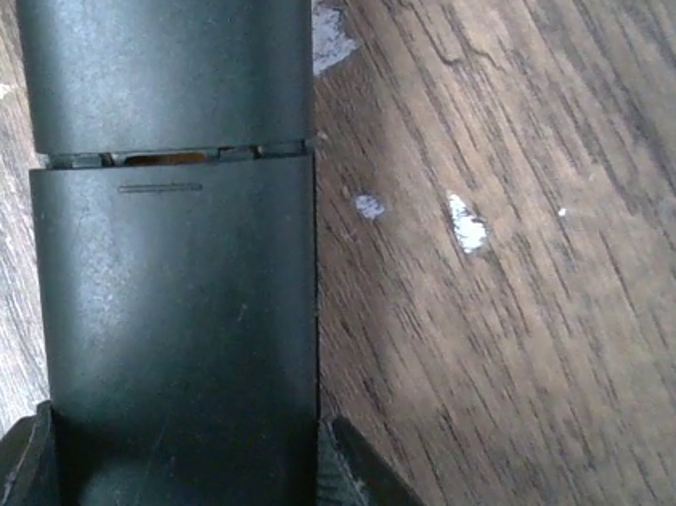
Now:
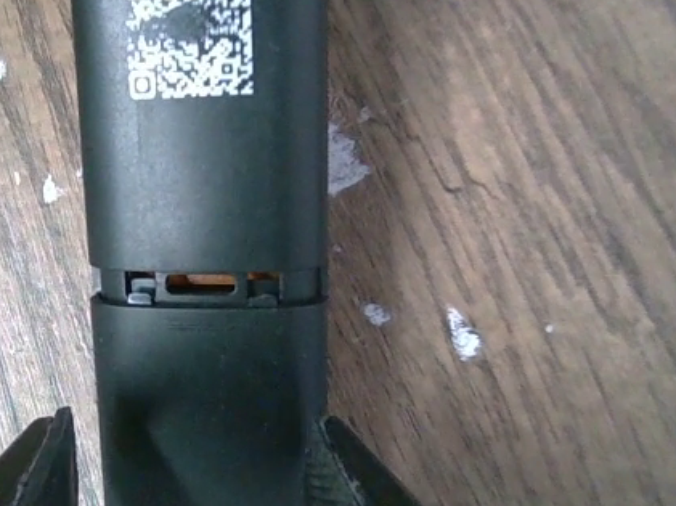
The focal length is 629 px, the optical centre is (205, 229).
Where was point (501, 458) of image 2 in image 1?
[511, 357]
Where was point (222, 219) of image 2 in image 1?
[185, 78]
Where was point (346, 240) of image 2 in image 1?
[332, 124]
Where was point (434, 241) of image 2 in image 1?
[432, 121]
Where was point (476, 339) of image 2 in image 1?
[481, 228]
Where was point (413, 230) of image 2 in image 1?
[408, 110]
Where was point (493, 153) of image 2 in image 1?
[497, 17]
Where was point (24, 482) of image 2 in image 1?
on the gripper
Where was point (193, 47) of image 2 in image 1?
out of view
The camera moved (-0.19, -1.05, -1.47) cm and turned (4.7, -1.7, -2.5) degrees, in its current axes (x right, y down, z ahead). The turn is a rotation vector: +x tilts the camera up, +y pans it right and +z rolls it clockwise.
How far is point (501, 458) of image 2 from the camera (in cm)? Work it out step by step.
Same point in image 1: (511, 357)
Lens distortion: small
With the camera's turn undone = (511, 357) rotated by (-4.7, 1.7, 2.5) degrees = (534, 428)
Parallax in x = 534 - 501 = 33 px
Pixels from centre = 534 - 205 = 329 px
Depth = (focal length * move right - pixels from centre * move ahead) / parallax = (629 * (-0.19) - 329 * (-1.47)) / 33 = (-119.51 - (-483.63)) / 33 = 364.12 / 33 = 11.0 cm
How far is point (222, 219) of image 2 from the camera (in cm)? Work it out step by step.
Same point in image 1: (185, 78)
Lens distortion: small
With the camera's turn undone = (185, 78) rotated by (-4.7, 1.7, 2.5) degrees = (209, 131)
Parallax in y = 131 - 219 = -88 px
Pixels from centre = 131 - 229 = -98 px
Depth = (focal length * move down - pixels from centre * move ahead) / parallax = (629 * (-1.05) - (-98) * (-1.47)) / (-88) = (-660.45 - 144.06) / (-88) = -804.51 / (-88) = 9.1 cm
